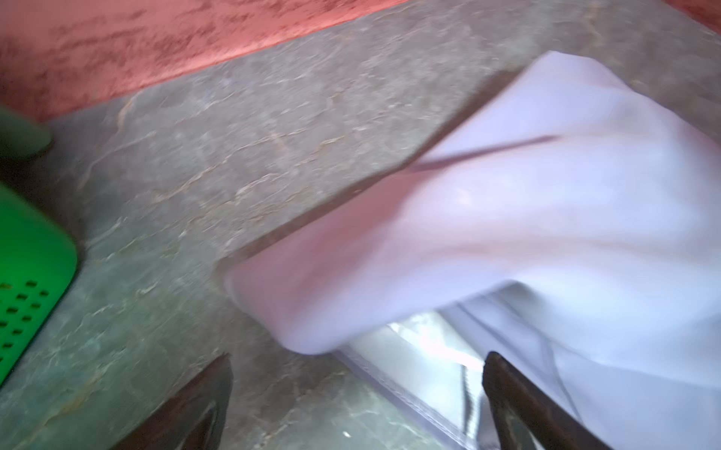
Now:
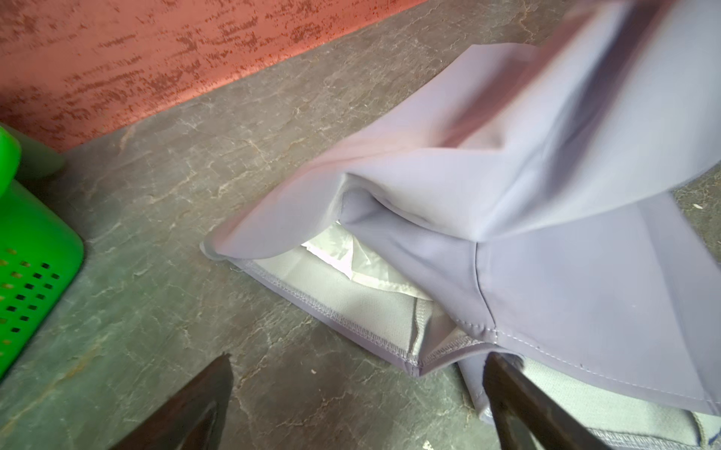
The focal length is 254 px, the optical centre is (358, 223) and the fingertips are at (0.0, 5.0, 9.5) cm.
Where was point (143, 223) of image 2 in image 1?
[148, 226]
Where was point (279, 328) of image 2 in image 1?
[307, 377]
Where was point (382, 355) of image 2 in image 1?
[429, 429]
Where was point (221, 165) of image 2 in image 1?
[240, 162]
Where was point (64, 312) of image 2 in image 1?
[55, 331]
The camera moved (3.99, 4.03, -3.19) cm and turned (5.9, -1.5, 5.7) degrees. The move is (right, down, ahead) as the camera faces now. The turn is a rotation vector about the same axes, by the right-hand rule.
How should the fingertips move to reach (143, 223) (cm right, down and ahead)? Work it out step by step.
In image 1: (148, 226)
Lens distortion: small
Corrected for the turn = (148, 226) rotated by (-5.9, 1.5, -5.7) degrees = (159, 272)
Disparity in y = 272 − 223 = 49 px
Pixels from centre = 272 − 223 = 49 px
Depth = (focal length × move down − pixels from centre × move ahead) ÷ disparity = (254 × 4.03 − 49 × (-3.19)) ÷ 49 = (1023.62 − (-156.31)) ÷ 49 = 1179.93 ÷ 49 = 24.1 cm
Right of the camera = (x − centre x) × depth ÷ focal length = (143 − 358) × 24.1 ÷ 254 = -20.4 cm
Down from the camera = (y − centre y) × depth ÷ focal length = (223 − 223) × 24.1 ÷ 254 = 0.0 cm
Offset = (right, down, depth) − fingertips = (-20.4, 0.0, 24.1) − (0.0, 5.0, 9.5) = (-20.4, -5.0, 14.6) cm
Is that point where the fingertips would close? no
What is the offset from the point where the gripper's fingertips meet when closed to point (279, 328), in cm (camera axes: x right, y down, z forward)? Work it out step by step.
In image 1: (307, 377)
Lens distortion: small
Corrected for the turn = (307, 377) rotated by (-5.9, 1.5, -5.7) degrees = (328, 419)
Disparity in y = 419 − 328 = 91 px
Pixels from centre = 419 − 223 = 196 px
Depth = (focal length × move down − pixels from centre × move ahead) ÷ disparity = (254 × 4.03 − 196 × (-3.19)) ÷ 91 = (1023.62 − (-625.24)) ÷ 91 = 1648.86 ÷ 91 = 18.1 cm
Right of the camera ≈ -5.6 cm
Down from the camera ≈ 7.0 cm
Offset = (right, down, depth) − fingertips = (-5.6, 7.0, 18.1) − (0.0, 5.0, 9.5) = (-5.6, 2.0, 8.6) cm
Is that point where the fingertips would close? no
